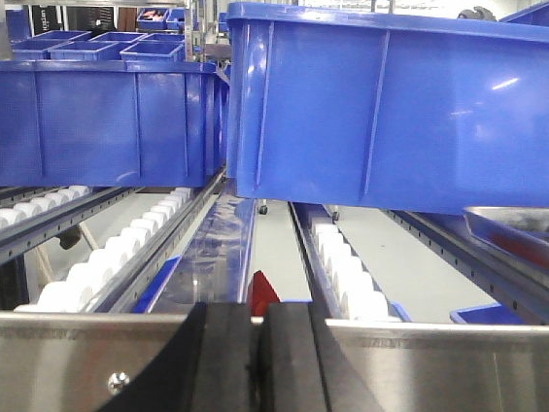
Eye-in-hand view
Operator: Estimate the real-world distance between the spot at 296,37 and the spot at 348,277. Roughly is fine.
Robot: 21 cm
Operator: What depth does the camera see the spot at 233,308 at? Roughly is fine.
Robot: 10 cm
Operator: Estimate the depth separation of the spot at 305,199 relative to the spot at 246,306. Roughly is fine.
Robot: 37 cm
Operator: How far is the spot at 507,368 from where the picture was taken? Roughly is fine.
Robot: 18 cm
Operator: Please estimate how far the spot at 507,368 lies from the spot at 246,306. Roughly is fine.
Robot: 12 cm
